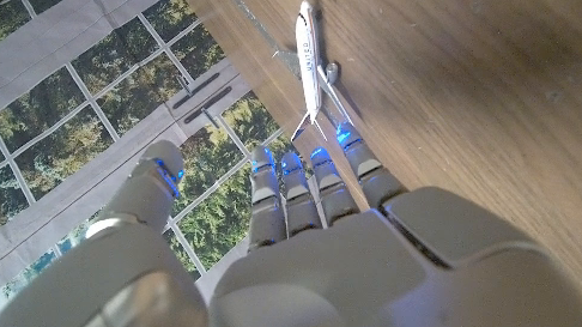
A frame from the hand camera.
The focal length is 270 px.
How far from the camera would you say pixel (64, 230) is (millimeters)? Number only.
528

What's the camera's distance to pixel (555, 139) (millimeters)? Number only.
113

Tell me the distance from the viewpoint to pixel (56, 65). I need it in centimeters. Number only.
62.5

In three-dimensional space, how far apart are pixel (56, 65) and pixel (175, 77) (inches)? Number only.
11.0

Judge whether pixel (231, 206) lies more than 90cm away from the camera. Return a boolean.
False

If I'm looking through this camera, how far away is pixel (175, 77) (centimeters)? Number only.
61.1

